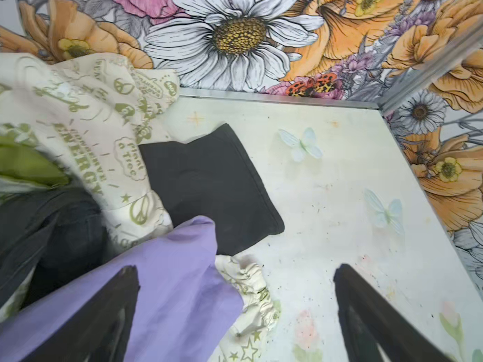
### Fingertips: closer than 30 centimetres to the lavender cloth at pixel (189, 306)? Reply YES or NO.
YES

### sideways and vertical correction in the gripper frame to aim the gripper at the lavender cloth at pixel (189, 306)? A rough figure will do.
5 centimetres left / 19 centimetres down

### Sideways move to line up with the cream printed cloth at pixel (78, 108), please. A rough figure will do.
16 centimetres left

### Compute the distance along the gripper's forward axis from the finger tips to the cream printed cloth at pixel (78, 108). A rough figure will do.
17 centimetres

